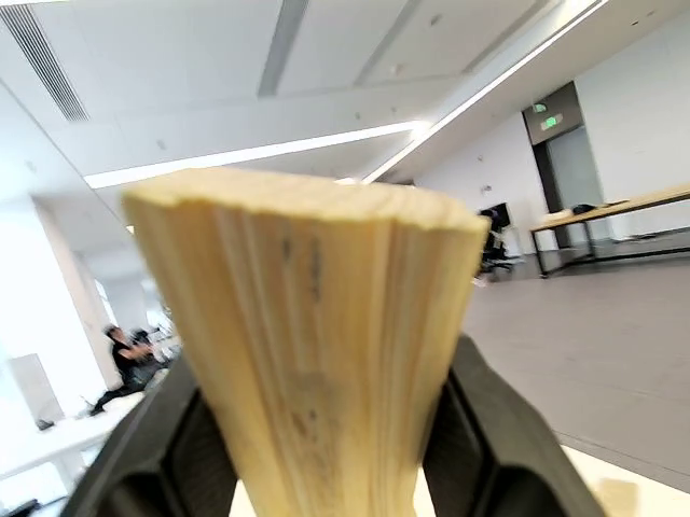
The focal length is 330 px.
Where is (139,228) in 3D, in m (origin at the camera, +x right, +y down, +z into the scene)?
(-0.028, -0.008, 0.046)

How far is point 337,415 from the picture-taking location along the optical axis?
6.2 cm

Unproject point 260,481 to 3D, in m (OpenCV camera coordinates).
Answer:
(-0.016, 0.041, 0.069)

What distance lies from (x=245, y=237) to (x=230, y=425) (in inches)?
1.55

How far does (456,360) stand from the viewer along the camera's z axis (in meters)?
0.064

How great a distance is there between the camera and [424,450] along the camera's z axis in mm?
69

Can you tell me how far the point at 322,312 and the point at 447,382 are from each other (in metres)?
0.028

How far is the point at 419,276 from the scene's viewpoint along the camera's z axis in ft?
0.162

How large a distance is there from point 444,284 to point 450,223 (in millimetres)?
11

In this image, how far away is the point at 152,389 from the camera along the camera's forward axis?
0.202ft

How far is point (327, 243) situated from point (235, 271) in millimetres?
15

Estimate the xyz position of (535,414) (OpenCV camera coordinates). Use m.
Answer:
(0.032, 0.021, 0.054)

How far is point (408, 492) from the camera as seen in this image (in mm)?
73

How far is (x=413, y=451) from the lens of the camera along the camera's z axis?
68mm

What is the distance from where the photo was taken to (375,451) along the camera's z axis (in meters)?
0.066

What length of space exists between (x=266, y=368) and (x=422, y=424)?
0.033 metres

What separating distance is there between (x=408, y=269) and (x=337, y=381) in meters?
0.025

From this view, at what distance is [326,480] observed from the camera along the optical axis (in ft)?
0.224
